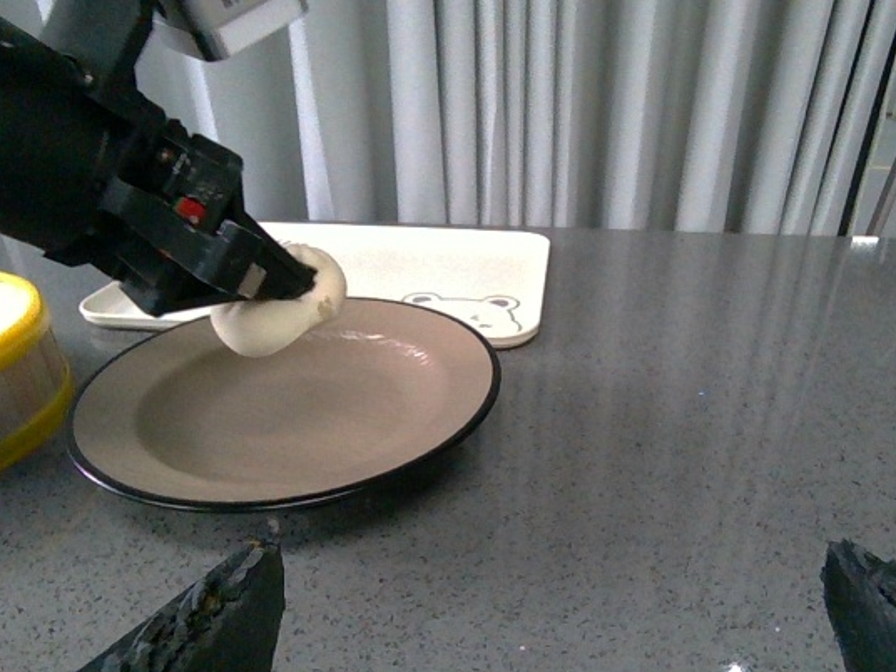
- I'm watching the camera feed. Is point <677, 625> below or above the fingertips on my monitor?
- below
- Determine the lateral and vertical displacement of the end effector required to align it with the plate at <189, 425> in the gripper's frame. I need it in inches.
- left: 6.8 inches / down: 4.8 inches
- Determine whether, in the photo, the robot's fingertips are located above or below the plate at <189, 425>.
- below
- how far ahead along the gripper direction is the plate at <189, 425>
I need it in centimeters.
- 23.5 centimeters
